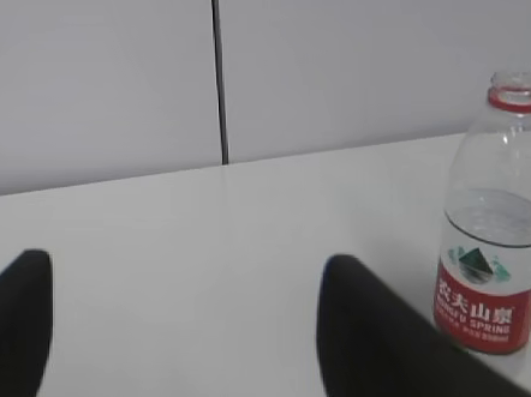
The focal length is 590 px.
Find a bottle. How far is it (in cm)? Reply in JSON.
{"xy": [505, 181], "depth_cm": 35.2}
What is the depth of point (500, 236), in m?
0.361
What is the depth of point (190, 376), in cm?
43.7
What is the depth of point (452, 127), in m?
0.761
